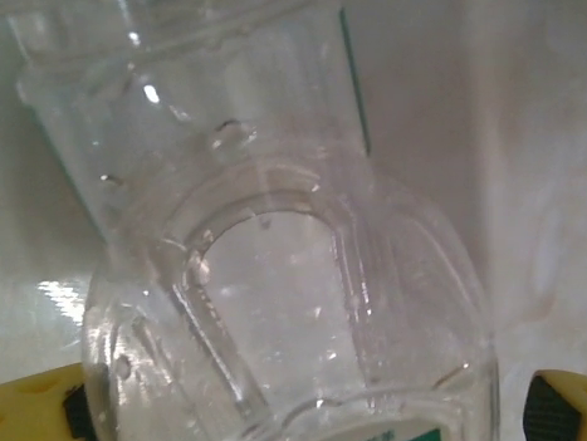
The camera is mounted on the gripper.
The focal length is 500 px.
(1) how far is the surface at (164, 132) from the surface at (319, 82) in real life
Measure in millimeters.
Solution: 32 mm.
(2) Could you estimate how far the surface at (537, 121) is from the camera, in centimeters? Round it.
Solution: 12 cm.
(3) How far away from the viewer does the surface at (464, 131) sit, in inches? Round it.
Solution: 4 in.
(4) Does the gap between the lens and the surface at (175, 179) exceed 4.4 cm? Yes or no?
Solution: Yes.
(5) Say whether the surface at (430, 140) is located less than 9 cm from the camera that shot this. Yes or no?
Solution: No.
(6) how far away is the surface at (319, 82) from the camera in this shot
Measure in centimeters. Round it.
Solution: 10 cm.
